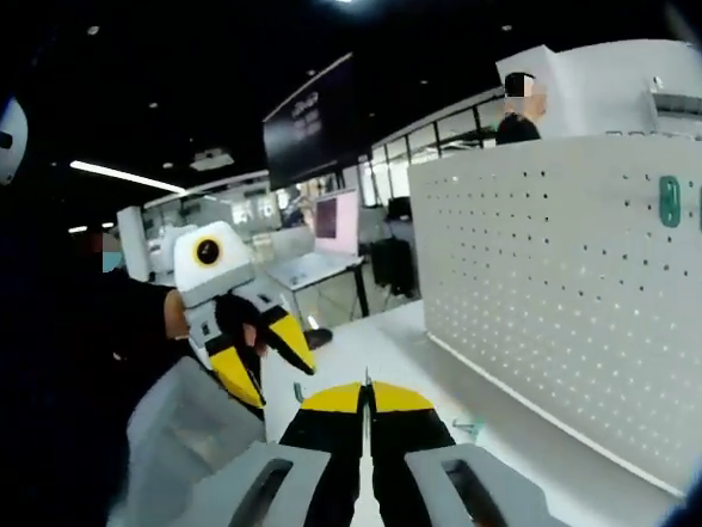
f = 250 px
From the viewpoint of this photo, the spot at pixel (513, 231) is 270 millimeters away.
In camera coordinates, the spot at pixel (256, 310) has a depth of 197 millimeters.
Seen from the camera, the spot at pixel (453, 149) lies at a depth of 3831 millimeters.
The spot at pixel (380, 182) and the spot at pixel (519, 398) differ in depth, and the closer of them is the spot at pixel (519, 398).
